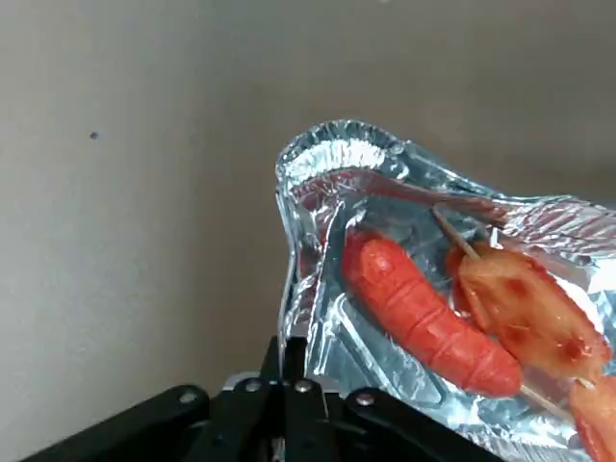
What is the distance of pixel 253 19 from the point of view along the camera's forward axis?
0.16 metres

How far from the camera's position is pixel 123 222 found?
6.75 inches

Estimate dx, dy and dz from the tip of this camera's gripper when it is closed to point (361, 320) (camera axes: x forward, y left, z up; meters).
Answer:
(0.020, -0.033, 0.011)

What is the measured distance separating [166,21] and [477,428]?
0.24 m

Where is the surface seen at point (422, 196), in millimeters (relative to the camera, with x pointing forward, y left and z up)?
(158, -48, 17)

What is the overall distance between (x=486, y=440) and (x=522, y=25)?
196 mm

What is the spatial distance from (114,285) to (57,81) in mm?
93

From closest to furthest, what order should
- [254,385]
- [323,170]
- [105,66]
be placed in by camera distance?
[254,385], [323,170], [105,66]

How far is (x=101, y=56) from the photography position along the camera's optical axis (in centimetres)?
15.9

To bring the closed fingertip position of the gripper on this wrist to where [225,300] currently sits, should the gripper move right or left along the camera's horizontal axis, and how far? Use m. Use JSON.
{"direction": "left", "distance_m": 0.032}

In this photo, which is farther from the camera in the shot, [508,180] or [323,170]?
[508,180]

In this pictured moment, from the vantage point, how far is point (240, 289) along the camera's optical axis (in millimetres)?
179

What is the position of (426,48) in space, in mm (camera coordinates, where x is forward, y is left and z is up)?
(163, -52, 83)

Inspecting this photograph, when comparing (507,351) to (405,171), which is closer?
(405,171)

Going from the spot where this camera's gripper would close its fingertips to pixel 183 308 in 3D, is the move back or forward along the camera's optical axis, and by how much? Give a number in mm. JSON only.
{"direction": "forward", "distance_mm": 23}

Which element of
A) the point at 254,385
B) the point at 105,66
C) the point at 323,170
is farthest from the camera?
the point at 105,66

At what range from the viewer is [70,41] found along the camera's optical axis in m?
0.16

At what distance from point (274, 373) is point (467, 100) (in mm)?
142

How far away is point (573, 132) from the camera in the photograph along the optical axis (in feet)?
0.56

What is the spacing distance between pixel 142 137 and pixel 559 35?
0.625 ft

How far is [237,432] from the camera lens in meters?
0.08

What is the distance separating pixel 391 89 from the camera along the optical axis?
0.544 ft

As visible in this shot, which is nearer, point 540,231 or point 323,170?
point 323,170

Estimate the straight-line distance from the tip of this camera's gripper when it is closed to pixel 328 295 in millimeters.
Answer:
33

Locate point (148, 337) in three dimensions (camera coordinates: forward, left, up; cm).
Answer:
(18.1, 7.8, -4.9)

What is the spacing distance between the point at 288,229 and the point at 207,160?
0.06m

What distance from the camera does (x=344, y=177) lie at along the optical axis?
144 millimetres
